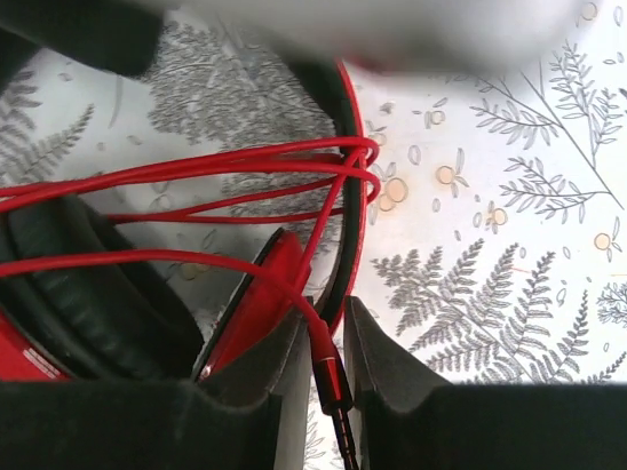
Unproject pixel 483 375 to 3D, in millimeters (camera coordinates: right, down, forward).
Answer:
(88, 73, 225)

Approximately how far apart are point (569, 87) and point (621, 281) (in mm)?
101

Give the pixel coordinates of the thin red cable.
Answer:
(352,153)

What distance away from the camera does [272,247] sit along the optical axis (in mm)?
167

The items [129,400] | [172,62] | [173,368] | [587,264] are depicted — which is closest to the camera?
[129,400]

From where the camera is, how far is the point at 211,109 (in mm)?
200

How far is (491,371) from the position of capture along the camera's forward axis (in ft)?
0.738

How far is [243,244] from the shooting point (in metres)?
0.209

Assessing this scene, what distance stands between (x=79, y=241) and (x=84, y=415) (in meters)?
0.133

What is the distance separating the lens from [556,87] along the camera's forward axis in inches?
8.01

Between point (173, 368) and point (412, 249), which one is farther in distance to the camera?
point (412, 249)

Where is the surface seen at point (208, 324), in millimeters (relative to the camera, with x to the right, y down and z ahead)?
(-50, 43, 214)

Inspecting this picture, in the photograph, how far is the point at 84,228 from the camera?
15.6cm

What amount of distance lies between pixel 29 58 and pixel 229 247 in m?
0.114

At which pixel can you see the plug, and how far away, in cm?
(340, 422), 12.1 cm

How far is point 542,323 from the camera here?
222 millimetres

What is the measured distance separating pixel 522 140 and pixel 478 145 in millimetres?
21

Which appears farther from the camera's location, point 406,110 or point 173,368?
point 406,110

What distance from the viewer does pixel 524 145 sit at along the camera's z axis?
207mm
